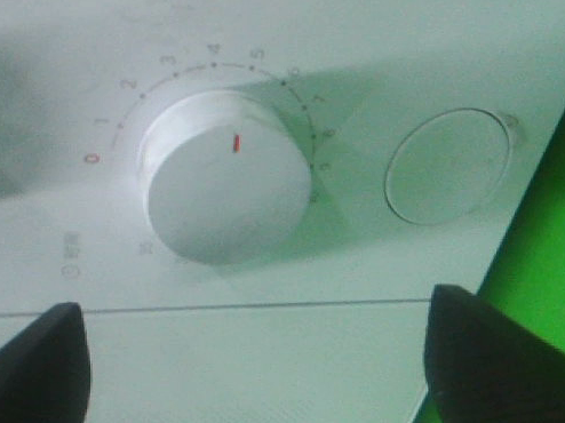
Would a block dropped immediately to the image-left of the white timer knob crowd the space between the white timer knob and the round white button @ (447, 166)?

no

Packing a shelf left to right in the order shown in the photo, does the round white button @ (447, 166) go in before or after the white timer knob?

after

